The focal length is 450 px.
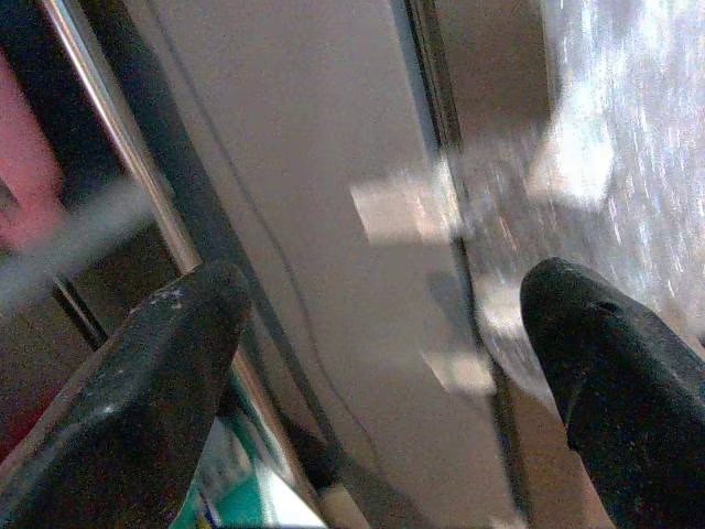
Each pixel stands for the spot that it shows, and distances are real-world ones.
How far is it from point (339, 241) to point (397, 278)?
0.133ft

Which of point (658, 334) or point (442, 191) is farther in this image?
point (442, 191)

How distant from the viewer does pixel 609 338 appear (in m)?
0.069

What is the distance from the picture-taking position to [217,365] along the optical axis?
0.081 meters

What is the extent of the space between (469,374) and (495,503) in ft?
0.605

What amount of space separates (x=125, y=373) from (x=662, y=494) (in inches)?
2.85

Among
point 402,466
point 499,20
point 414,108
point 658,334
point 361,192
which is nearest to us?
point 658,334

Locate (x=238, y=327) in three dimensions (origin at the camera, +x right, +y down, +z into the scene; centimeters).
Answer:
(-2.5, 1.4, 9.4)

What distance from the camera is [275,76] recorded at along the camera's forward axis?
0.222m

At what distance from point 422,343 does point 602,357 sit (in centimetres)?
22.7

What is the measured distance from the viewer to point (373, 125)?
21.0cm

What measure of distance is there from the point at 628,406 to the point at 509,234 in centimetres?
14.3

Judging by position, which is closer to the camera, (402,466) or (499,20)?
(499,20)

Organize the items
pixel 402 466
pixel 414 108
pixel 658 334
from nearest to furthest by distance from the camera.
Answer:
pixel 658 334 < pixel 414 108 < pixel 402 466

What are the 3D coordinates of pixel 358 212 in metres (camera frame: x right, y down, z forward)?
(0.001, -0.027, 0.246)

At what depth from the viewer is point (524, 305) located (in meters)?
0.101

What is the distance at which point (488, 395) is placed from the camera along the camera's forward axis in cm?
29.6

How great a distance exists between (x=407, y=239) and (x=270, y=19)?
0.125 meters

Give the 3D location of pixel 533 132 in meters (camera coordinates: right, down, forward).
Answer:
(0.070, -0.051, 0.178)

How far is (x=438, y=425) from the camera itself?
0.353 metres

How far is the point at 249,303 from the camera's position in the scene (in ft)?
0.329

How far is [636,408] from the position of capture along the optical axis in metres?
0.062
